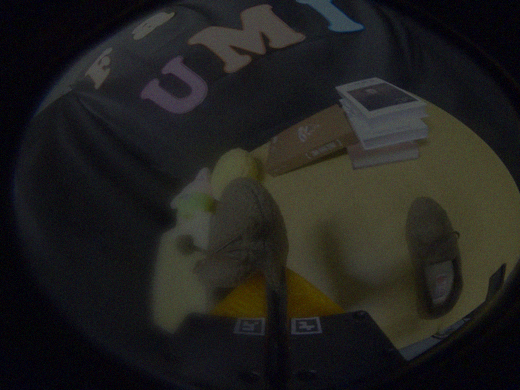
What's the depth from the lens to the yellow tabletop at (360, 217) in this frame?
303mm

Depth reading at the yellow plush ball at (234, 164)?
502mm

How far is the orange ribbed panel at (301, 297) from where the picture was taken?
90mm

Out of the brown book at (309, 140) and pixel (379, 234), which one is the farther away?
the brown book at (309, 140)

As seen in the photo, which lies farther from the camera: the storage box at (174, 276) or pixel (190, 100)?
pixel (190, 100)

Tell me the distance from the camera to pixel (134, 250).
605mm

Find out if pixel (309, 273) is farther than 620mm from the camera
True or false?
false

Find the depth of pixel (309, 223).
364mm

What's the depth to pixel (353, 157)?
345mm

